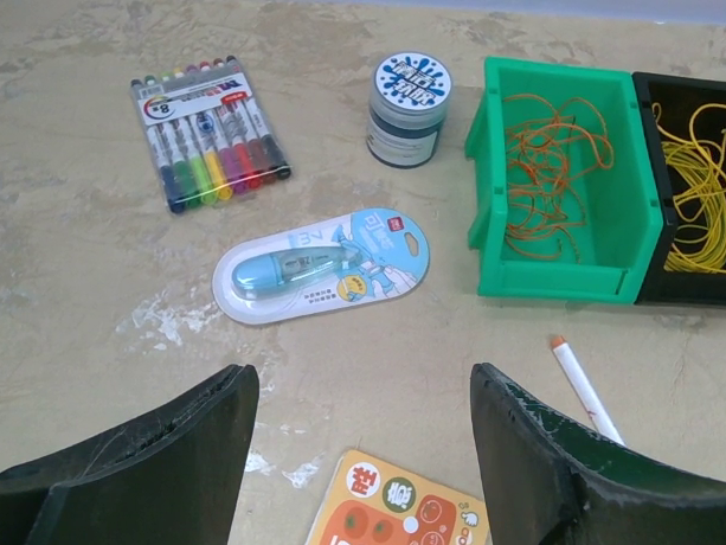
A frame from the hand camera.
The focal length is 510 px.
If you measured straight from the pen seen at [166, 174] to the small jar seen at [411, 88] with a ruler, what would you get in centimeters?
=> About 20.5cm.
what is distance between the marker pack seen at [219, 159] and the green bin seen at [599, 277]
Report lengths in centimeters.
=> The distance is about 31.2cm.
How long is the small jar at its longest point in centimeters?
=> I'd say 9.0cm.
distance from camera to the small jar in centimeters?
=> The small jar sits about 38.9cm away.
